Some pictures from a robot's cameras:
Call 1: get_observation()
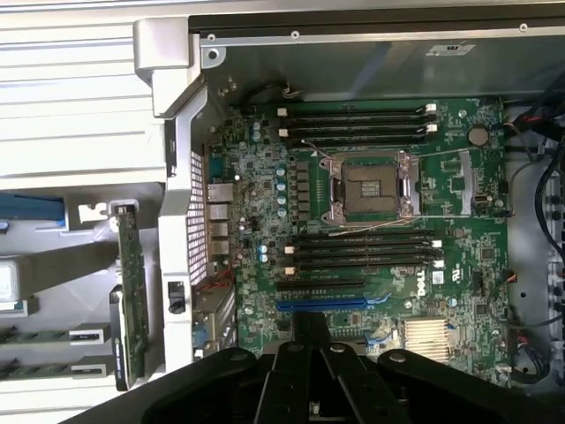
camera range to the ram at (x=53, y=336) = 0.37 metres.
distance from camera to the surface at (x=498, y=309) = 0.36 metres.
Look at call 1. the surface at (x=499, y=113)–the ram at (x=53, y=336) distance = 0.52 metres.
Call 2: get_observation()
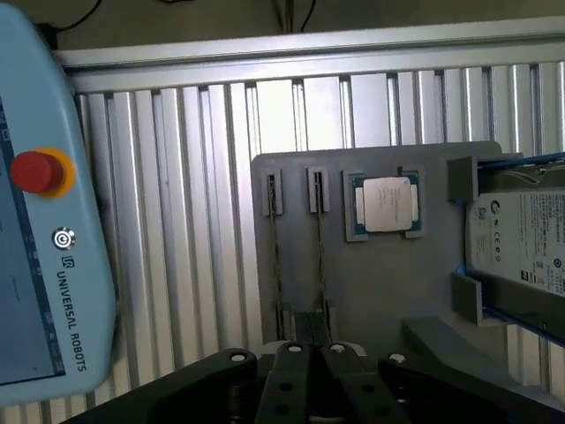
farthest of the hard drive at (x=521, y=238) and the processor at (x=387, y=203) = The processor.
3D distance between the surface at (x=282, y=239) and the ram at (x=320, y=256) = 0.03 metres.
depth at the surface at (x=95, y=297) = 0.26 metres.
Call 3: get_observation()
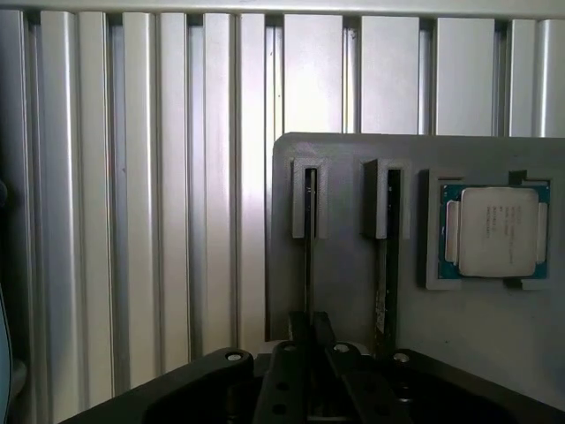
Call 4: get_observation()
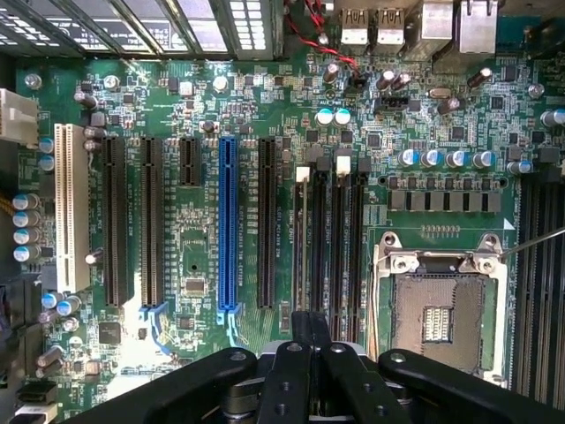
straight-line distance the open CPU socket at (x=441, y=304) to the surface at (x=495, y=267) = 0.04 metres.
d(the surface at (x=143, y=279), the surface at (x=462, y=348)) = 0.18 metres.
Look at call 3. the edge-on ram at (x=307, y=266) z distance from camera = 0.17 metres.
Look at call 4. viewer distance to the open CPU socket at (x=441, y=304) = 0.19 metres.
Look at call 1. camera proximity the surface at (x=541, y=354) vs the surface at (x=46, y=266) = The surface at (x=46, y=266).
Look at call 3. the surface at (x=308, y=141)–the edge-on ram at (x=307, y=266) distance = 0.06 metres.
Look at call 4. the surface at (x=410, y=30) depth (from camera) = 0.17 metres.
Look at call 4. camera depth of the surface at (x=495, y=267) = 0.19 metres.
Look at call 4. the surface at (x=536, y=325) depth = 0.19 metres.
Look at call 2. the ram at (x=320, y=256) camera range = 0.29 metres.
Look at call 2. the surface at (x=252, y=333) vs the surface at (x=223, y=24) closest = The surface at (x=252, y=333).
